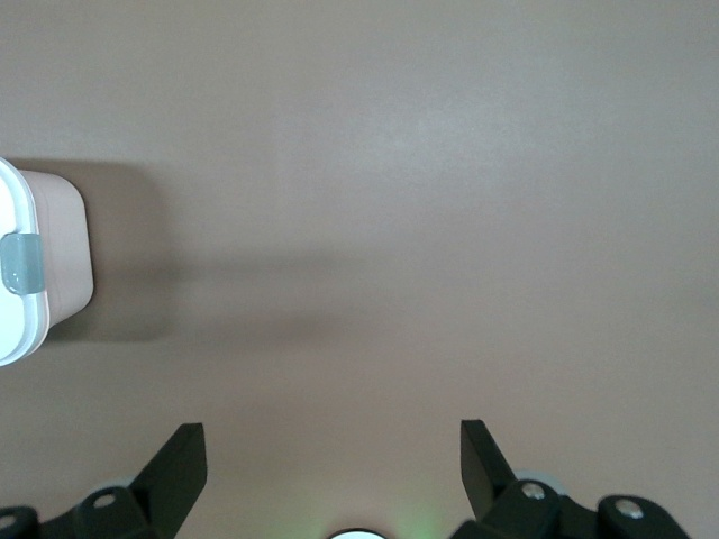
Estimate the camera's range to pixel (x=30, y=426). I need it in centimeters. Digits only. 65.8
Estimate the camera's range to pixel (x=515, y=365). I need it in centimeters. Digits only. 63.4
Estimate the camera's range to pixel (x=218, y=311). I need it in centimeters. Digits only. 62.2
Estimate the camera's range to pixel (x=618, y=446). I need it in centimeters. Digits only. 65.7
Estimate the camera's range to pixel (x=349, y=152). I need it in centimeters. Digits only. 57.9
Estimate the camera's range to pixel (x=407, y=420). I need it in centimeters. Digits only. 65.2
